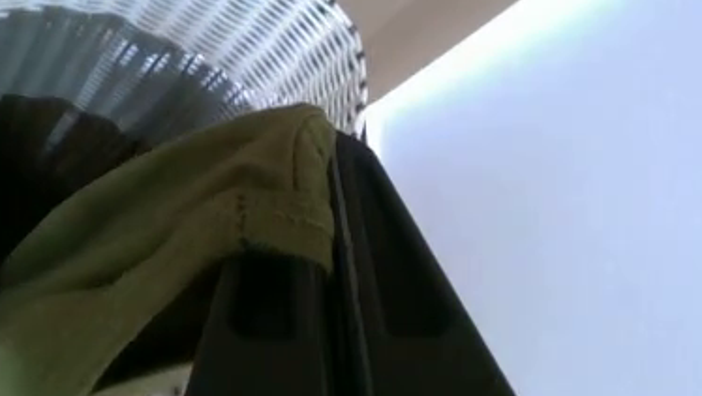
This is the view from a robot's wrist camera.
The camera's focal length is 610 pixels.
Work out how far point <434, 166> is from the camera's viewpoint. Measure in millimeters. Just the number.
894
Work out how far point <83, 83> is from the camera's viewpoint. Measure in millimeters. Just the number.
634
Work out how far point <231, 74> is from the camera's viewpoint. Measure in millimeters. Just the number.
633
Work out how far point <682, 182> is from the camera's viewpoint. Measure in millimeters. Just the number.
678
Work out how far point <682, 42> is from the camera's viewpoint. Measure in millimeters. Just the number.
676
Work out how far point <605, 359> is from the camera's viewpoint. Measure in millimeters. Just the number.
729
Measure the straight-line distance from point <231, 74> to point <434, 166>. Measure in millimeters. Just the number.
366
